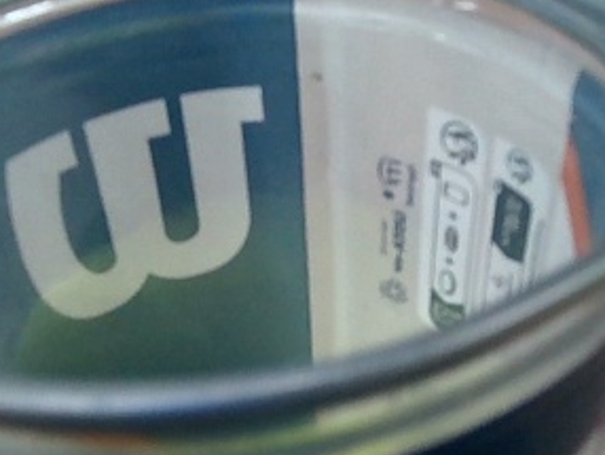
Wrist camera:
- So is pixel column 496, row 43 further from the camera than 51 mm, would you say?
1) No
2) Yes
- 2
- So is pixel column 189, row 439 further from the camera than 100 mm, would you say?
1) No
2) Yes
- 1
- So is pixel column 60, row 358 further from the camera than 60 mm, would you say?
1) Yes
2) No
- 1
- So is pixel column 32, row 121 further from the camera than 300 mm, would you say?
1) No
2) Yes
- 1
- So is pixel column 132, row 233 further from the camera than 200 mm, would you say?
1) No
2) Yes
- 1
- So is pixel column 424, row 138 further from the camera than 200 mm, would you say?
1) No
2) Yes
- 1
